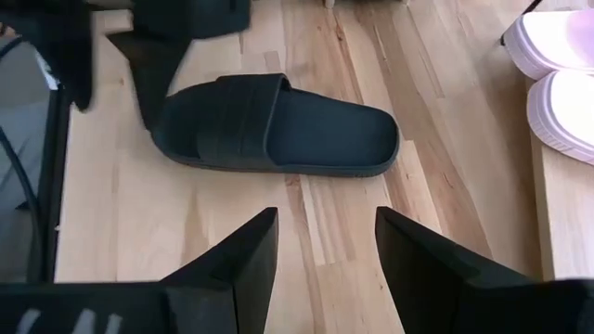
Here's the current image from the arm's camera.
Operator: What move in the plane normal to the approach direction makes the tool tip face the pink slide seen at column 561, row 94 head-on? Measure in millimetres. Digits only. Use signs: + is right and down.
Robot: 230, -23
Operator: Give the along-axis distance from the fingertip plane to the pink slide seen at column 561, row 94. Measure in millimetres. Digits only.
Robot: 187
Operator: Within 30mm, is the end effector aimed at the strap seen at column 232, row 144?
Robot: nope
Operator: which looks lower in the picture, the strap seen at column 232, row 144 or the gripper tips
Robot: the gripper tips
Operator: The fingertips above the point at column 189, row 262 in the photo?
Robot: yep
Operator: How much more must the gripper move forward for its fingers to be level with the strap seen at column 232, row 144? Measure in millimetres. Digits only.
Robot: 156
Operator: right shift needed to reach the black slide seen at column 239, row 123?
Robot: nope
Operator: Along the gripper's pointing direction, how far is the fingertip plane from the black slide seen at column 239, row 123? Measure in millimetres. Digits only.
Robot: 162
